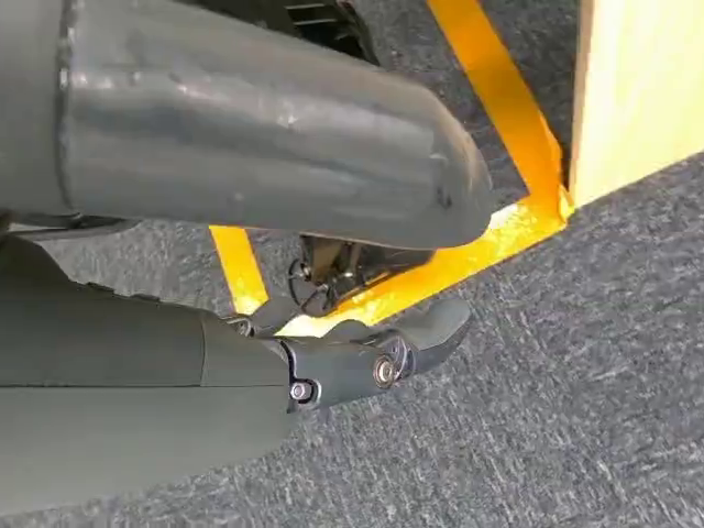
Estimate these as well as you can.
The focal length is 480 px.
**Question:** What's the distance to the spot at pixel (617, 84) from the camera position?
A) 38 cm
B) 27 cm
**Answer:** A

**Question:** What is the direct line distance between the spot at pixel (591, 33) and the spot at pixel (617, 84)?
A) 9 cm
B) 19 cm
**Answer:** A

**Question:** How far away from the viewer does the spot at pixel (591, 33) sit?
A) 7 cm
B) 19 cm
C) 12 cm
D) 31 cm
**Answer:** D

**Question:** What is the distance between the spot at pixel (459, 75) and the spot at pixel (696, 375), measured point to point?
A) 30 cm
B) 53 cm
**Answer:** B

**Question:** How far does the camera sit from the spot at pixel (450, 376)?
A) 67 cm
B) 95 cm
C) 48 cm
**Answer:** A

**Question:** Give the depth of the spot at pixel (437, 462) relative to the camera.
A) 66 cm
B) 205 cm
C) 116 cm
**Answer:** A

**Question:** Does the camera see the spot at pixel (554, 411) at a greater distance than the spot at pixel (459, 75)?
A) Yes
B) No
**Answer:** B

**Question:** How far do you reckon the spot at pixel (437, 462) is from the spot at pixel (554, 411)?
A) 6 cm
B) 10 cm
C) 17 cm
D) 29 cm
**Answer:** C

